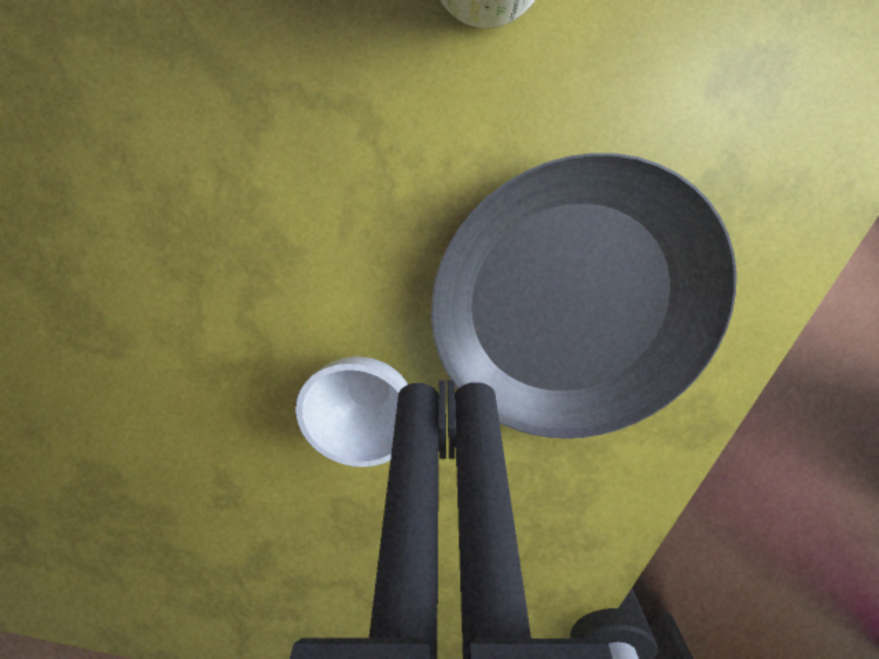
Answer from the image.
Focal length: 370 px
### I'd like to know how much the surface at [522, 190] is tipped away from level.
About 42 degrees.

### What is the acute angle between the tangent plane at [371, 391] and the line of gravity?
About 90 degrees.

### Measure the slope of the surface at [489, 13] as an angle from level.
About 90 degrees.

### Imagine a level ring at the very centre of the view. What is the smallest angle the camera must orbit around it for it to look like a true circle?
About 21 degrees.

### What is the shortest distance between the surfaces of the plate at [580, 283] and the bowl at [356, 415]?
About 0.03 m.

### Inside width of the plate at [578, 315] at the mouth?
About 0.21 m.

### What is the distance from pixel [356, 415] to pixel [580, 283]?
About 0.22 m.

